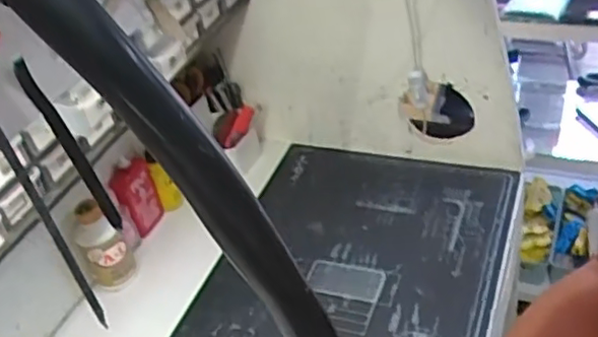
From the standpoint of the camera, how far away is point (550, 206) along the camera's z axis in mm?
1381

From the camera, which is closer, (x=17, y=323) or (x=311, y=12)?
(x=17, y=323)

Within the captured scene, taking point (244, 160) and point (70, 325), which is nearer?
point (70, 325)

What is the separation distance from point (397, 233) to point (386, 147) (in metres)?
0.153

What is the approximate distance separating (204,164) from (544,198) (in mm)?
1314

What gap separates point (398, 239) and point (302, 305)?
596mm

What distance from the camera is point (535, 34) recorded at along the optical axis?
1018 millimetres

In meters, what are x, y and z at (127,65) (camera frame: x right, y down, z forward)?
(-0.051, -0.031, 0.196)

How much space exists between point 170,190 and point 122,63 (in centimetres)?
69.8

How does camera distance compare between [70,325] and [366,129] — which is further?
[366,129]

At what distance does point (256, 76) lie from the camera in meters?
0.942

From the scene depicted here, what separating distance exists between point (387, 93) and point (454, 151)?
126mm

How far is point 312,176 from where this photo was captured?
92.1 cm

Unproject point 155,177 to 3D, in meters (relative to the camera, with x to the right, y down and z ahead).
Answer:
(-0.186, 0.011, 0.862)

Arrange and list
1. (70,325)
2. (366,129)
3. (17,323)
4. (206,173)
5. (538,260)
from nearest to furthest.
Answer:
(206,173)
(17,323)
(70,325)
(366,129)
(538,260)

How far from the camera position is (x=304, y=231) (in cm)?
83.2

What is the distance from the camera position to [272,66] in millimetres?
909

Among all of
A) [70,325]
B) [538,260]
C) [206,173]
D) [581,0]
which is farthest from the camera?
[538,260]

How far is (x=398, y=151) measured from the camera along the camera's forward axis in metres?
0.920

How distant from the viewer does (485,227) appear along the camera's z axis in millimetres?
791

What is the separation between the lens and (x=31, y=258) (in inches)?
28.62

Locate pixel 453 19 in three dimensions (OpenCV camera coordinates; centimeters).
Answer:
(19.4, -18.6, 81.6)

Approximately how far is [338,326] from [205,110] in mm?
352
